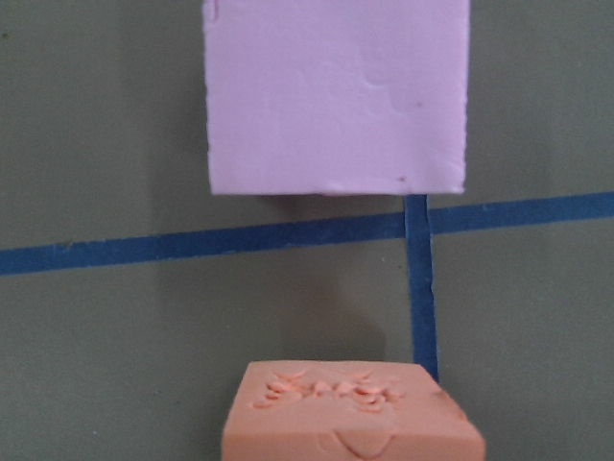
### From where the camera is, is the spot at pixel (446, 245) the more distant one compared to the orange block seen at (350, 423)? True or false?
true

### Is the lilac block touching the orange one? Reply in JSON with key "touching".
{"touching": false}

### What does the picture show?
A lilac block at the top and an orange block with a carved surface at the bottom, above a grey surface marked with blue tape.

### Could you tell me how far apart the orange block seen at (350, 423) and the spot at pixel (91, 23) really are in centimetres? No need to be exact.
16

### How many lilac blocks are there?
There is one lilac block.

